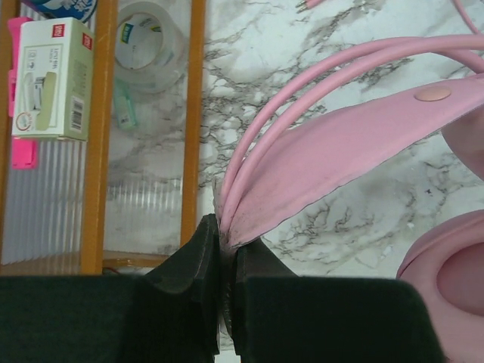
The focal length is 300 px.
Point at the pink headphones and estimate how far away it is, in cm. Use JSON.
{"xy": [298, 164], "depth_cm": 11.0}
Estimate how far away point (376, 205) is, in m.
0.375
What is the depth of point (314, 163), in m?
0.106
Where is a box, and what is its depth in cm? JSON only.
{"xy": [54, 72], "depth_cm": 26.8}
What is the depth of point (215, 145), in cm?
42.9
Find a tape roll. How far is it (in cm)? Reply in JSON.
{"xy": [152, 53], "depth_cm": 41.0}
